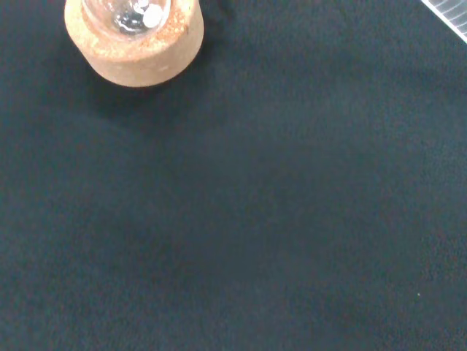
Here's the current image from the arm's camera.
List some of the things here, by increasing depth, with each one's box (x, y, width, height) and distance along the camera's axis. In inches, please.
clear glass flask: [82, 0, 89, 41]; 9.9 in
round cork stand: [64, 0, 140, 87]; 10.1 in

